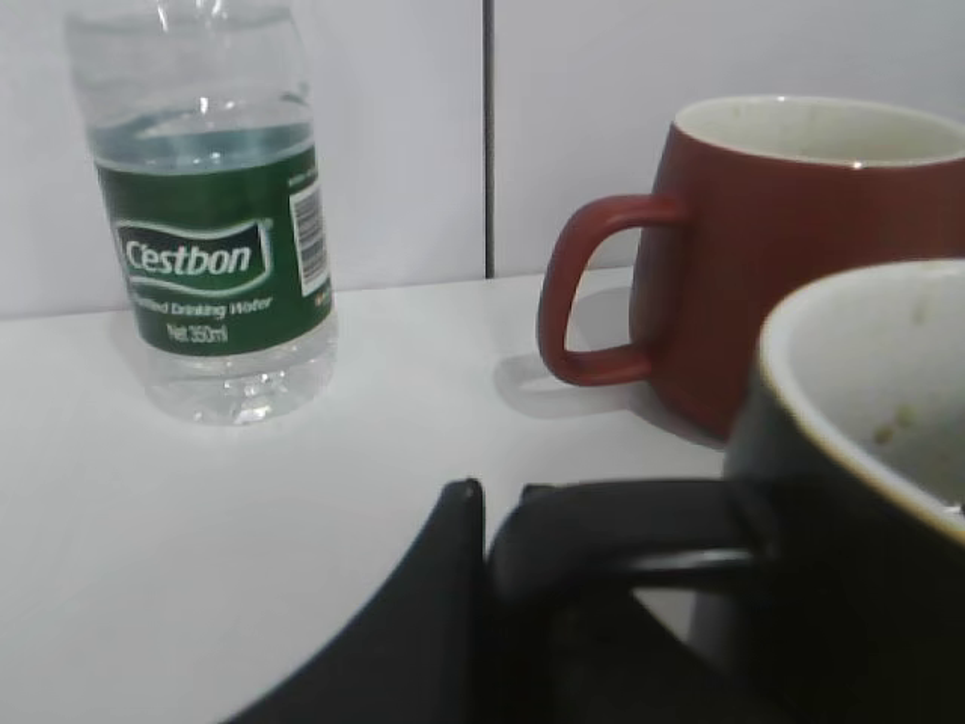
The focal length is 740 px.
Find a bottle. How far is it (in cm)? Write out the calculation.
Pixel: (192, 86)
Edges: (110, 221), (318, 185)
Apparent size = sqrt((318 - 110)^2 + (221 - 185)^2) = 211 px
True size ≈ 5.6 cm
Distance = focal length * true size / apparent size = 740 * 5.6 / 211 = 19.6 cm
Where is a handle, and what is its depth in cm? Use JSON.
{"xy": [611, 214], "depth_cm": 19.9}
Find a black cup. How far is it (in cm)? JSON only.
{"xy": [830, 531], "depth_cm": 7.3}
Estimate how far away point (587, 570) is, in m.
0.079
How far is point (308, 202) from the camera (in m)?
0.213
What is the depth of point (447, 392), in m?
0.243
